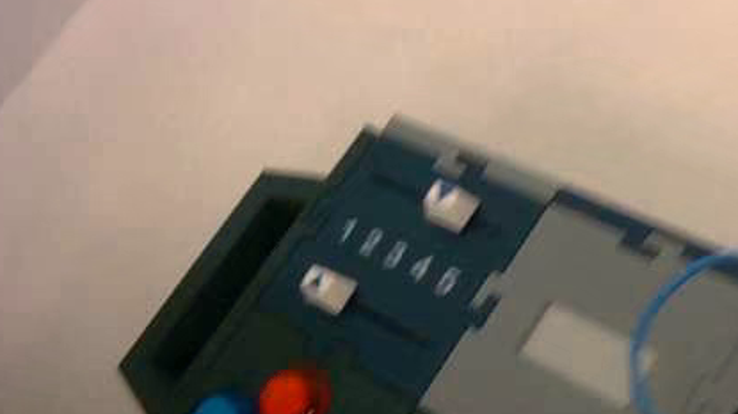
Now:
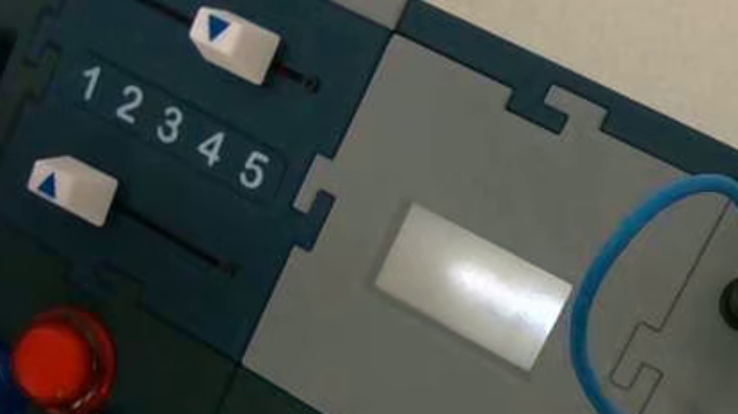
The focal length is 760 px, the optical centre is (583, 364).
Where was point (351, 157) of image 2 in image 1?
[515, 273]
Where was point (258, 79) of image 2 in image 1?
[459, 228]
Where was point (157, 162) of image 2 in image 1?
[383, 275]
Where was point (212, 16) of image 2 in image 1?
[442, 185]
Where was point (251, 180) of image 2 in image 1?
[445, 286]
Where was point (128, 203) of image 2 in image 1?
[359, 300]
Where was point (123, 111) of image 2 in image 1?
[367, 244]
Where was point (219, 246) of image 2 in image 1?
[417, 327]
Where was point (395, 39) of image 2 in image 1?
[552, 205]
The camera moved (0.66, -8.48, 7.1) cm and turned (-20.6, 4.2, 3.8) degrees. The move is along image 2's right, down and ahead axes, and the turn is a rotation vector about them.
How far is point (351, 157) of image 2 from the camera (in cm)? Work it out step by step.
Match in image 1: (515, 273)
Lens distortion: small
Without the rotation = (515, 273) rotated by (20.6, -4.2, -3.8) degrees = (430, -25)
Parallax in y = -25 - 157 = -182 px
Pixels from centre = -25 - 364 = -389 px
Depth = (focal length × move down - pixels from centre × move ahead) / parallax = (760 × (-8.48) - (-389) × 7.1) / (-182) = (-6444.8 - (-2761.9)) / (-182) = -3682.9 / (-182) = 20.2 cm
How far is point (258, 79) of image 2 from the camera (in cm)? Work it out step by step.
Match in image 1: (459, 228)
Lens distortion: small
Without the rotation = (459, 228) rotated by (20.6, -4.2, -3.8) degrees = (358, -81)
Parallax in y = -81 - 79 = -160 px
Pixels from centre = -81 - 364 = -445 px
Depth = (focal length × move down - pixels from centre × move ahead) / parallax = (760 × (-8.48) - (-445) × 7.1) / (-160) = (-6444.8 - (-3159.5)) / (-160) = -3285.3 / (-160) = 20.5 cm
